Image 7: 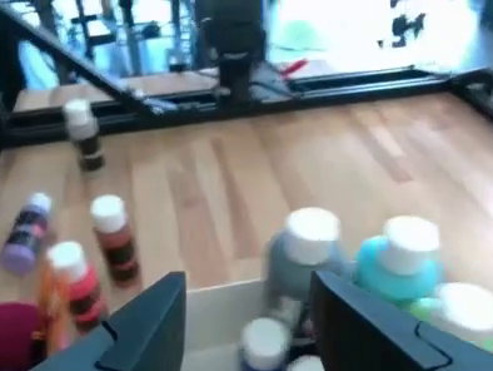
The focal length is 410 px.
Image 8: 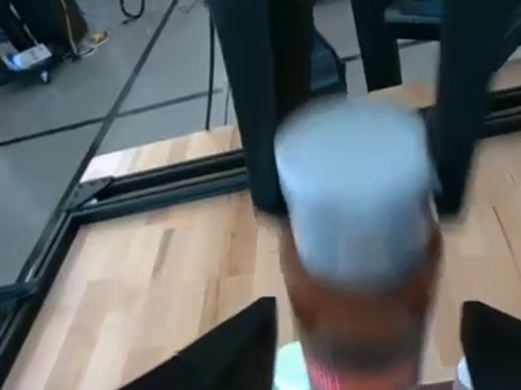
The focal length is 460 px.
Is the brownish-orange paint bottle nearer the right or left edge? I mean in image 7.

left

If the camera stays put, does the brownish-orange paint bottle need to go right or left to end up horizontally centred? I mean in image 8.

left

